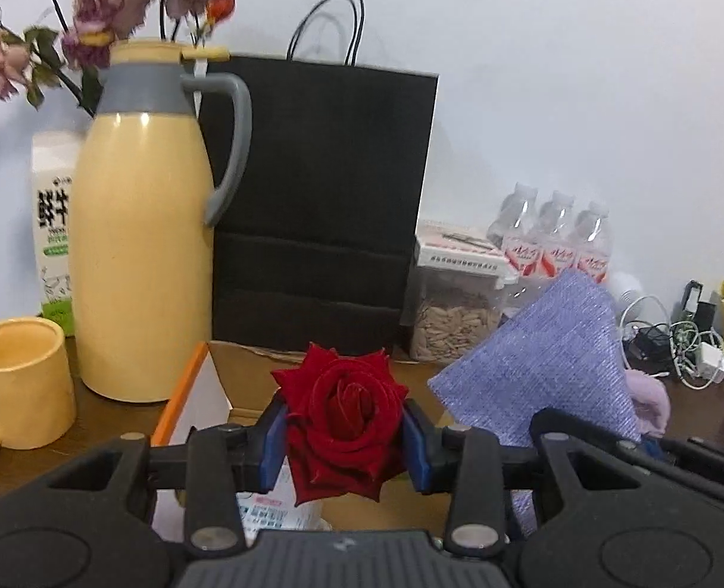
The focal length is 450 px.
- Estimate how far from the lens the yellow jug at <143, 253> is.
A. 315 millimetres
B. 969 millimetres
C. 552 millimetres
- A
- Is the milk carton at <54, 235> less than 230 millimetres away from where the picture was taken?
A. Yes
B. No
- B
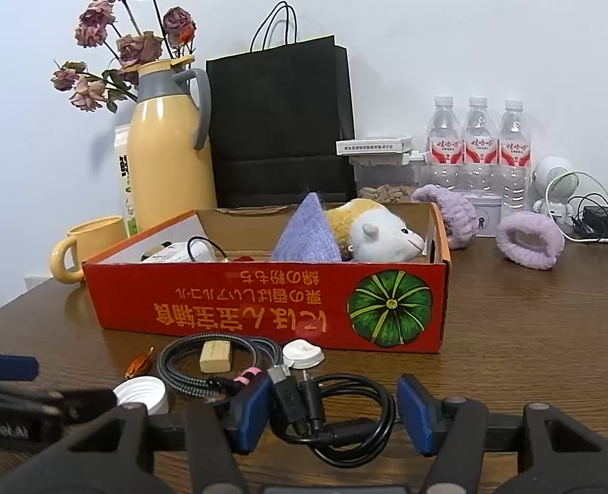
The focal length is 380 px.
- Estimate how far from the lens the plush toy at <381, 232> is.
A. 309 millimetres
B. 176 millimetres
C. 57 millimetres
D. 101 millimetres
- A
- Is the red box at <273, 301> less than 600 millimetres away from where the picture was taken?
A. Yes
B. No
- A
